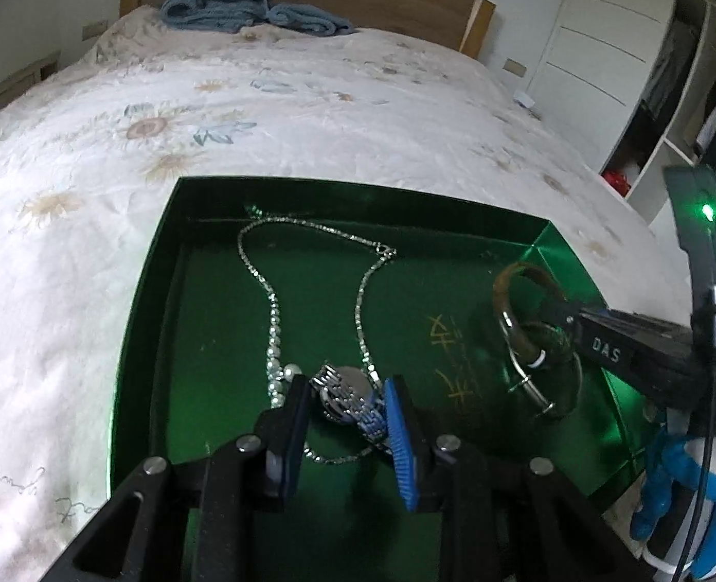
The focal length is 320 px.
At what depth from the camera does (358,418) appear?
11.7 centimetres

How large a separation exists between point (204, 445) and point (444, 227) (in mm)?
212

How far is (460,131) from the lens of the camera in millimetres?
440

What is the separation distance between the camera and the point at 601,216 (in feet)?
1.338

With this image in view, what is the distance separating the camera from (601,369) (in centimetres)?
18.7

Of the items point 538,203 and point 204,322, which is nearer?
point 204,322

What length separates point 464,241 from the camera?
23.5cm

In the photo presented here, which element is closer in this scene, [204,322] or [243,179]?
[204,322]

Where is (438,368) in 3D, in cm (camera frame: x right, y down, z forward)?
(4.2, 4.0, 15.6)

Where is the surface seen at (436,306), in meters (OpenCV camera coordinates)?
(0.047, 0.009, 0.183)

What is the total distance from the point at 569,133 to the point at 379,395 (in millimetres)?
1914

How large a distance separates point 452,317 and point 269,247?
115mm

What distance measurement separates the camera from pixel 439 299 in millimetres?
187

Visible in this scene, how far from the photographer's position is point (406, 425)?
87 mm

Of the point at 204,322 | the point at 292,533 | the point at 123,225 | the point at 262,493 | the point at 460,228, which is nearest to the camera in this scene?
the point at 262,493

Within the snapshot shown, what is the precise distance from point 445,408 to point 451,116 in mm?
538

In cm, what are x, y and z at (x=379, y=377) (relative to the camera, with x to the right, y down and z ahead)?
(1.0, 4.1, 14.5)

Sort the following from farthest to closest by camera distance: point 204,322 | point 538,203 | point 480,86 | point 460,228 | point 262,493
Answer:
point 480,86 → point 538,203 → point 460,228 → point 204,322 → point 262,493

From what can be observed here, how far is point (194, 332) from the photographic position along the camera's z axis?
0.441 ft

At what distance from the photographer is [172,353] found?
12.4 cm

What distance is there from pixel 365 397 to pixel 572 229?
34.8 cm

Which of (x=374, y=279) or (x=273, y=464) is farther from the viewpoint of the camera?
(x=374, y=279)

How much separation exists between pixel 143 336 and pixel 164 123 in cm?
29.7
